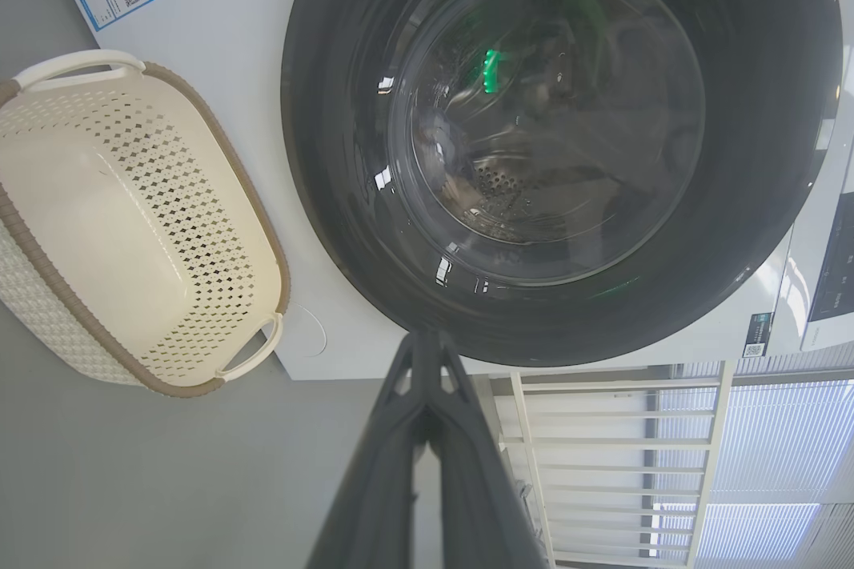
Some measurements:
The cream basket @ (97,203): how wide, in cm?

Roughly 23.9 centimeters

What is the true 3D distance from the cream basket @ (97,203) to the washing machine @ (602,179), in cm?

Roughly 53.6 centimeters

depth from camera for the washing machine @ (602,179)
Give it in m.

Roughly 0.399 meters

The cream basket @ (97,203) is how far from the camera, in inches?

Roughly 16.1 inches

